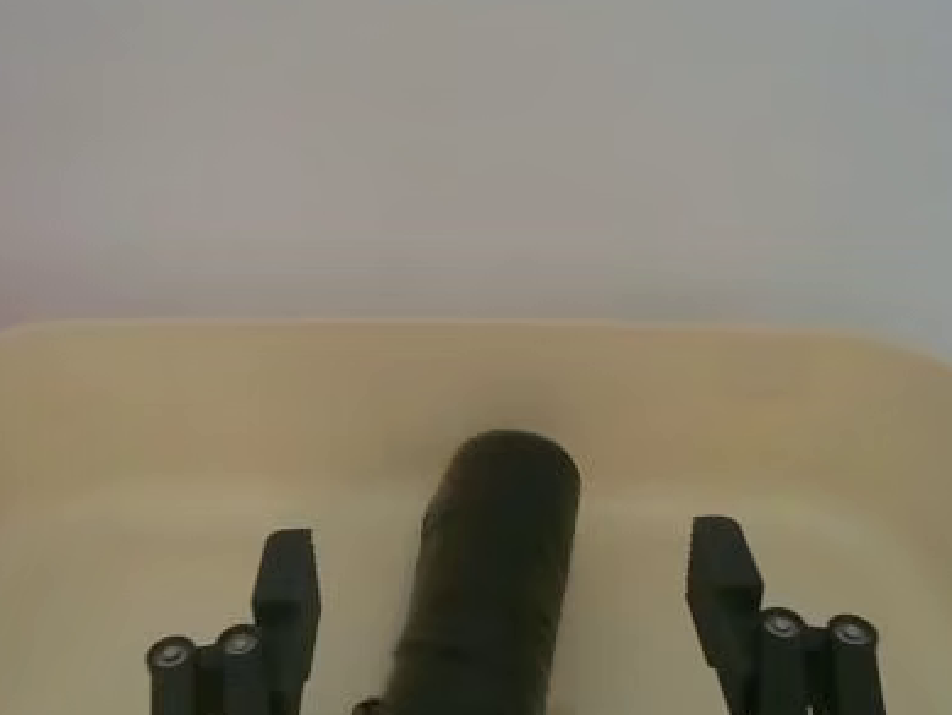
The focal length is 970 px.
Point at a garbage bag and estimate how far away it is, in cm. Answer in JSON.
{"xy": [490, 486], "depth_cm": 30.8}
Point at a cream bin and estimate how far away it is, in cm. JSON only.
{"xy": [42, 486], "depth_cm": 34.2}
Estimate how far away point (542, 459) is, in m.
0.326
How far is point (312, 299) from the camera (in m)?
0.405
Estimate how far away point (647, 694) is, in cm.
30.0
